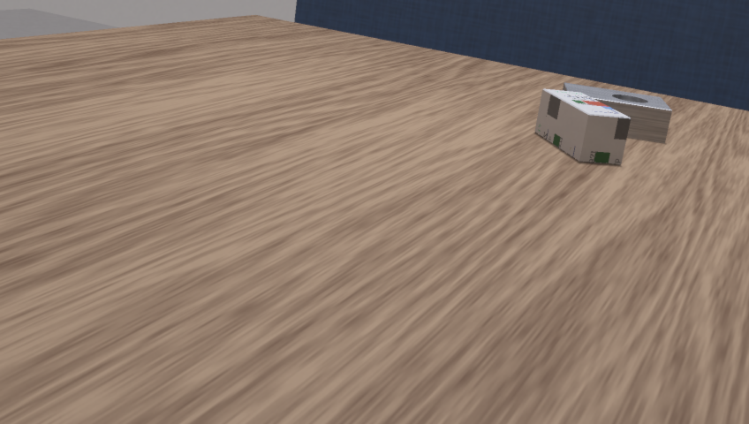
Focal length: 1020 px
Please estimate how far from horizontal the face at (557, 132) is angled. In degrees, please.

90

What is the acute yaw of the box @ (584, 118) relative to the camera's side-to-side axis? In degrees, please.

77

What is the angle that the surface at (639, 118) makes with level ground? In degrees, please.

90

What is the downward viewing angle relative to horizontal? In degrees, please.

17

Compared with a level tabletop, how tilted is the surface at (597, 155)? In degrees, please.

90

